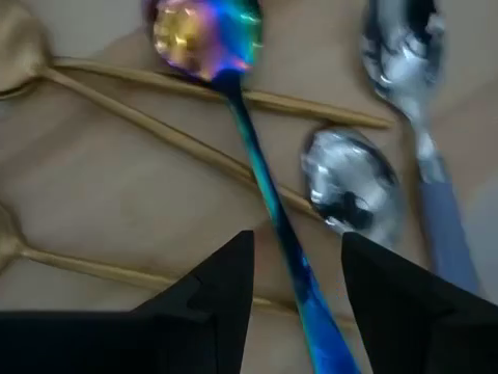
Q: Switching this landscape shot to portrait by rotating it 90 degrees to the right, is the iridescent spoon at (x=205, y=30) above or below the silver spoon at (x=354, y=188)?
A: above
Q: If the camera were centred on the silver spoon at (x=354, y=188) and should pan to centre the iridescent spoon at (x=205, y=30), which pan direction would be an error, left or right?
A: right
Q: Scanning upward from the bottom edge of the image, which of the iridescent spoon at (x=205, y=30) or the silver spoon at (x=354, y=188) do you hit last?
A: the iridescent spoon
